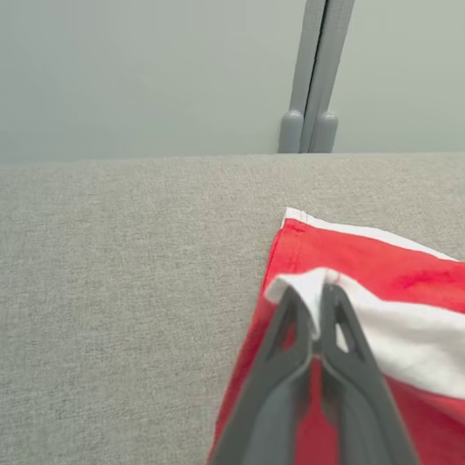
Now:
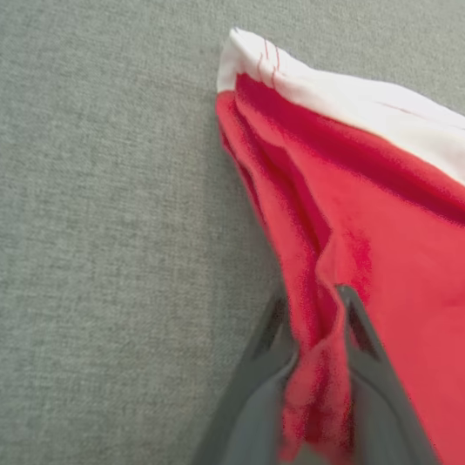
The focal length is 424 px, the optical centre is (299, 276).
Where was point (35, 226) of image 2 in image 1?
out of view
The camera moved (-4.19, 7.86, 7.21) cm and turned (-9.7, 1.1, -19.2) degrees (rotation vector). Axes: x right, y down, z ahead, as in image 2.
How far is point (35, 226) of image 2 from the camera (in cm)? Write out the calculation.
In image 1: out of view, so can't triangulate
Depth by eye ≈ 11.8 cm
